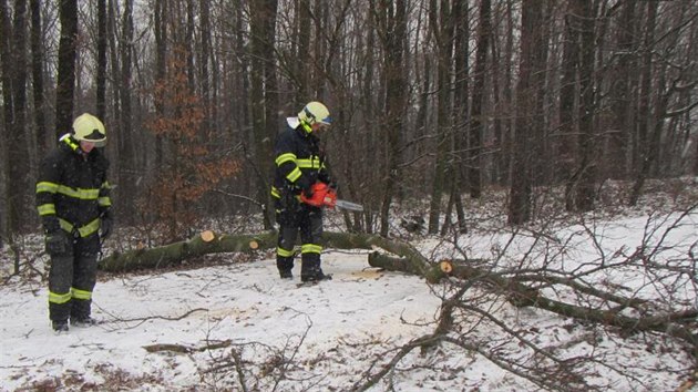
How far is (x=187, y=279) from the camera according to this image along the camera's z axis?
721 centimetres

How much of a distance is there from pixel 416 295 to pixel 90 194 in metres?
3.44

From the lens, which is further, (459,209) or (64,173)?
(459,209)

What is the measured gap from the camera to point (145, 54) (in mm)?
32875

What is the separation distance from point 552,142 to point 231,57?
8.13m

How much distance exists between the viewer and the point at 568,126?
13.7 m

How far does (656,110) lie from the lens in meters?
16.0

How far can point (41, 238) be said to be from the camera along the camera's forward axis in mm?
14266

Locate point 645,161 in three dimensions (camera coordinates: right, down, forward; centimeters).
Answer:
(774, -91, 1428)

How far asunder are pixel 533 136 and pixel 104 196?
958cm

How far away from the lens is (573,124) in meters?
13.4

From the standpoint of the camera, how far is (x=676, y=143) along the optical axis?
20562 millimetres

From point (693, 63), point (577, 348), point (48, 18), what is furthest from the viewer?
point (48, 18)

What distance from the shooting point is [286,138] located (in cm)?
626

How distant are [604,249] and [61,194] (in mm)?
6024

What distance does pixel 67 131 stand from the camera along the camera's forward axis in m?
12.9

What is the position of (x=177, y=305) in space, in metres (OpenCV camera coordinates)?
(-1.92, 1.22, 6.13)

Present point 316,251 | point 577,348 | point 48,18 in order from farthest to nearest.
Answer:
point 48,18
point 316,251
point 577,348

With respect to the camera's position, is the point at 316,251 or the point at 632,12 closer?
the point at 316,251

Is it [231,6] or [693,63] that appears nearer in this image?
[231,6]

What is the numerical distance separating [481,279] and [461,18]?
26.5 feet

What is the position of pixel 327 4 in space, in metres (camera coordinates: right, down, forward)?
(-0.43, -3.81, 10.89)

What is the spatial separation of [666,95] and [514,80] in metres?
4.03
